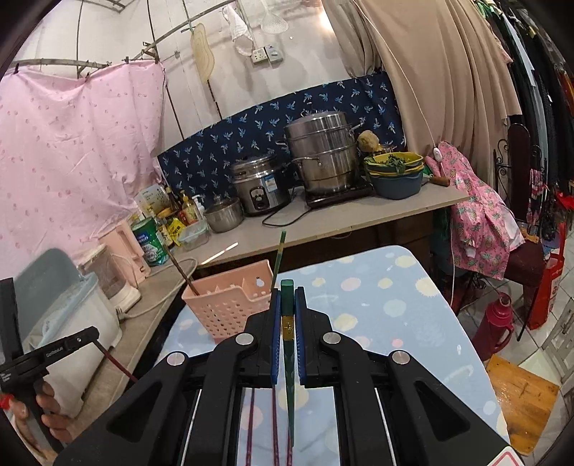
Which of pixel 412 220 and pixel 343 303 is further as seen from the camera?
pixel 412 220

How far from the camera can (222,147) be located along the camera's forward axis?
3.736 ft

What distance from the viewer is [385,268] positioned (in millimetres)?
503

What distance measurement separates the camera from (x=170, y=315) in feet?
1.93

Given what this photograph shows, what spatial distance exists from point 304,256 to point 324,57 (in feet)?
3.77

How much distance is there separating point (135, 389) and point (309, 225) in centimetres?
75.8

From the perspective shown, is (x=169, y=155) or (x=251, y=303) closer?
(x=251, y=303)

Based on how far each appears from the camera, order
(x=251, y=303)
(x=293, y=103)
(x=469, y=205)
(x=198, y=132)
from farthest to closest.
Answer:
(x=198, y=132) → (x=293, y=103) → (x=469, y=205) → (x=251, y=303)

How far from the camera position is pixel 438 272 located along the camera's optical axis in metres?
0.99

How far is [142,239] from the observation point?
2.688 ft

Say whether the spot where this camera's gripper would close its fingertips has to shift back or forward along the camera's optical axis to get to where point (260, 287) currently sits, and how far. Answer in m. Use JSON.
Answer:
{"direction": "forward", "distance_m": 0.323}

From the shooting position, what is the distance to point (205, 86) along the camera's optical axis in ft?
3.44

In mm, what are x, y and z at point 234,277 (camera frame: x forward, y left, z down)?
(441, 109, 74)

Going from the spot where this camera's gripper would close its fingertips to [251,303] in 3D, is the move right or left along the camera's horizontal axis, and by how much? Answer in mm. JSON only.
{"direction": "left", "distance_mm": 69}

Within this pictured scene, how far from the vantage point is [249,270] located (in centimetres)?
43.5

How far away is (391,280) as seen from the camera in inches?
18.03

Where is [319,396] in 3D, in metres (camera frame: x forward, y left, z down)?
(0.285, -0.049, 0.245)

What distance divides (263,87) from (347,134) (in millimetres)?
671

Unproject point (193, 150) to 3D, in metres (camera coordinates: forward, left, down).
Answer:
(1.145, 0.555, -0.532)

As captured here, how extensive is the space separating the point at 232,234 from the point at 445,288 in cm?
115.9

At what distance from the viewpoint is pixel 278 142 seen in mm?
1118

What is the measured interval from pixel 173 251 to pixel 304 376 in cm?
109.0

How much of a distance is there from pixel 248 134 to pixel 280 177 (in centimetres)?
35.0

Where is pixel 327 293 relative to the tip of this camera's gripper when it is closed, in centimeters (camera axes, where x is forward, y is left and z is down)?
(36.9, -8.8, 8.5)

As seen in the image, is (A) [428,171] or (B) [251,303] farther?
(A) [428,171]

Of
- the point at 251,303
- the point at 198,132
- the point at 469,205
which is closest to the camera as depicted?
the point at 251,303

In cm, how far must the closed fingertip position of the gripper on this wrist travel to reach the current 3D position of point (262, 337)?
5.2
